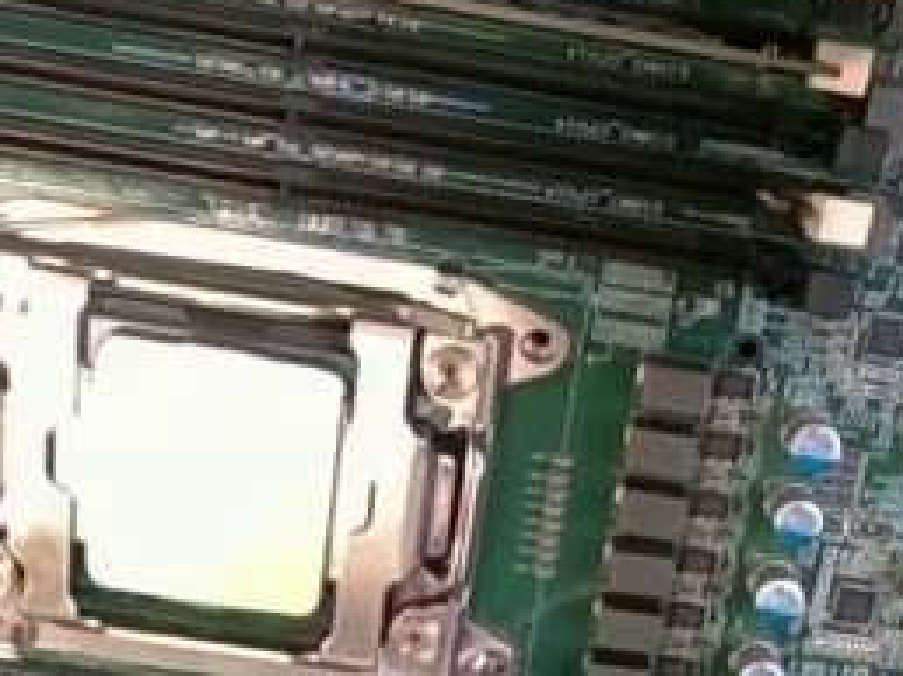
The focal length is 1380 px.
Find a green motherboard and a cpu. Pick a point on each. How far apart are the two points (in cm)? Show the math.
Green motherboard: pixel (897, 366), depth: about 21.7 cm
Cpu: pixel (204, 453), depth: about 21.3 cm
Gap in the image plane: about 10.9 cm
Depth gap = 21.7 - 21.3 = 0.4 cm
Total distance = sqrt(gap in the image plane^2 + depth gap^2) = sqrt(10.9^2 + 0.4^2) = 10.9 cm
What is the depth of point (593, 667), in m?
0.227
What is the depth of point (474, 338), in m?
0.209
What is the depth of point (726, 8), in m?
0.198
